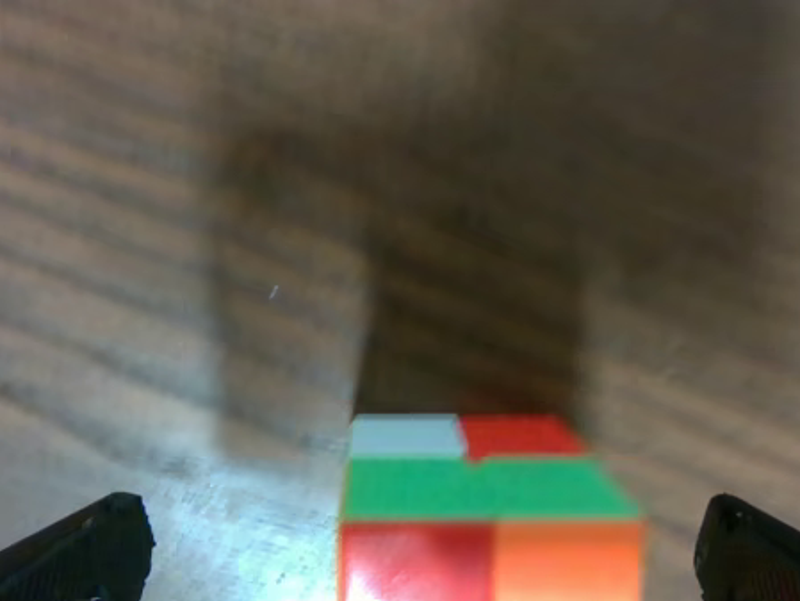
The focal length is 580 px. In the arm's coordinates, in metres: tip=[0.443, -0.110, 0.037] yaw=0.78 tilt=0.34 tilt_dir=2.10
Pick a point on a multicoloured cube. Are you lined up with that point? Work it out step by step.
Multicoloured cube: at (490, 528)
Where the gripper would land: (409, 527)
Gap right in the picture ≈ 0.012 m
Gap up in the picture ≈ 0.002 m
Picture right, in the arm's axes = (cos(yaw), sin(yaw)) = (cos(0.78), sin(0.78)) = (0.711, 0.703)
Picture up, in the arm's axes = (-sin(yaw), cos(yaw)) = (-0.703, 0.711)
Move = gap right * picture right + gap up * picture up = 0.012 * (0.711, 0.703) + 0.002 * (-0.703, 0.711) = (0.007, 0.010) m
Goal = tip + move = (0.443, -0.110) + (0.007, 0.010) = (0.450, -0.100) m
Length of the move = sqrt(0.007^2 + 0.010^2) = 0.012 m
Lined up (within 0.02 m)? 0.012 < 0.02, so yes
